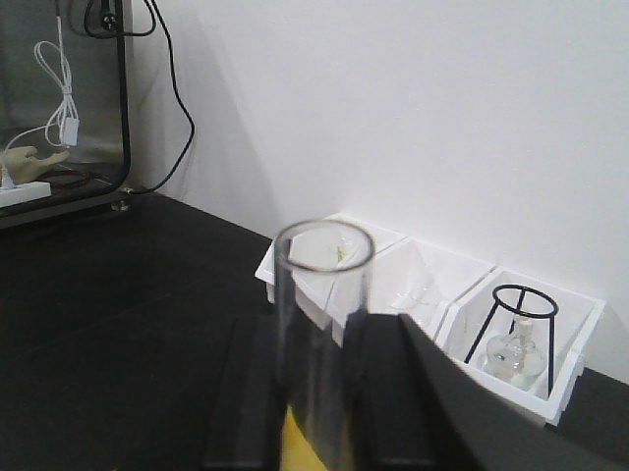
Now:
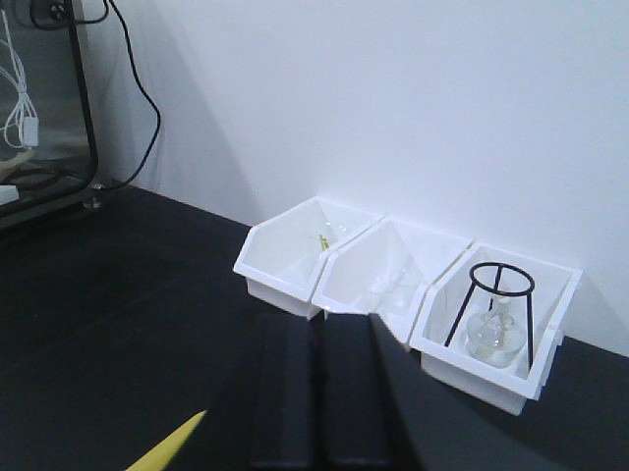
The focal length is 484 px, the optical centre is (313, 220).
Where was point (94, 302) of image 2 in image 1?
[118, 298]
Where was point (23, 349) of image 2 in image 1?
[46, 336]
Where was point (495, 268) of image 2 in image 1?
[518, 291]
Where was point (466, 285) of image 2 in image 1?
[487, 306]
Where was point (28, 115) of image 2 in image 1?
[69, 116]
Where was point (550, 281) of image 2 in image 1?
[573, 309]
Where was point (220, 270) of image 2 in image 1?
[242, 275]
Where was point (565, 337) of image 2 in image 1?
[585, 367]
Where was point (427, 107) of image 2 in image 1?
[457, 130]
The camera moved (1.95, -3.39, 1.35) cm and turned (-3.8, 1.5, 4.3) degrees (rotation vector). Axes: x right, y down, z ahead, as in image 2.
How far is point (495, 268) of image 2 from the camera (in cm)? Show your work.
Match in image 1: (518, 291)
Lens distortion: small
With the camera's turn undone = (518, 291) rotated by (3.8, -1.5, -4.3) degrees = (505, 243)
Disparity in y = 243 - 268 = -25 px
Pixels from centre = 243 - 220 = 23 px
Depth = (focal length * move down - pixels from centre * move ahead) / disparity = (484 * (-3.39) - 23 * 1.35) / (-25) = (-1640.76 - 31.05) / (-25) = -1671.81 / (-25) = 66.9 cm
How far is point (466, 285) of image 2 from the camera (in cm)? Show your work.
Match in image 1: (487, 306)
Lens distortion: small
With the camera's turn undone = (487, 306) rotated by (3.8, -1.5, -4.3) degrees = (476, 260)
Disparity in y = 260 - 285 = -25 px
Pixels from centre = 260 - 220 = 40 px
Depth = (focal length * move down - pixels from centre * move ahead) / disparity = (484 * (-3.39) - 40 * 1.35) / (-25) = (-1640.76 - 54) / (-25) = -1694.76 / (-25) = 67.8 cm
